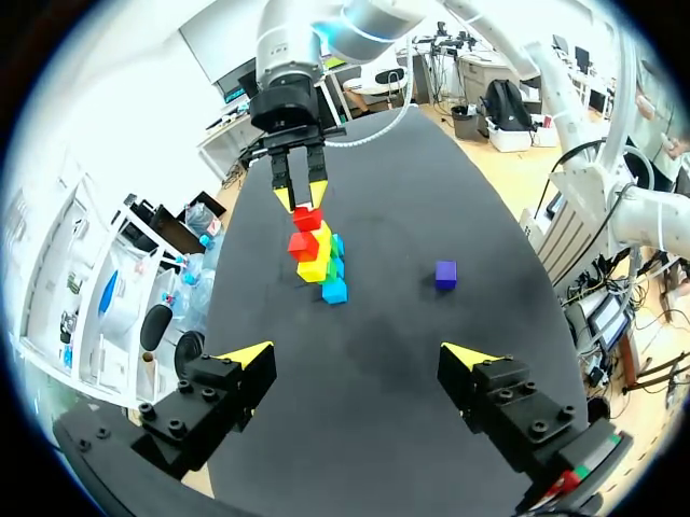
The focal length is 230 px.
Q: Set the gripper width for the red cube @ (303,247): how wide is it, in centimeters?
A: 4.1 cm
